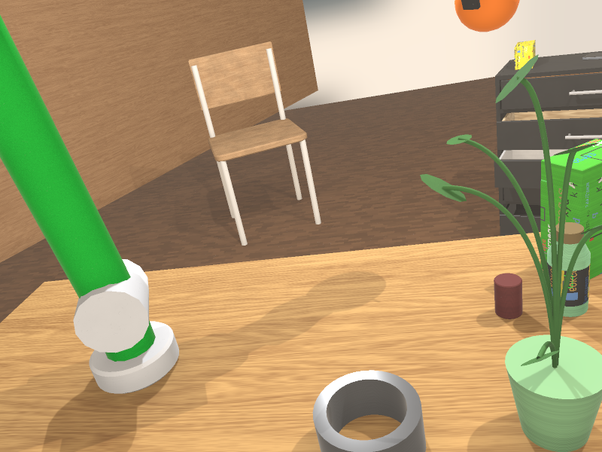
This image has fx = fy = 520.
the cylinder at pixel [508, 295] distance from lens: 622mm.
distance between the cylinder at pixel [508, 295] and point [249, 374]: 327mm.
point [46, 170] camera depth: 547mm.
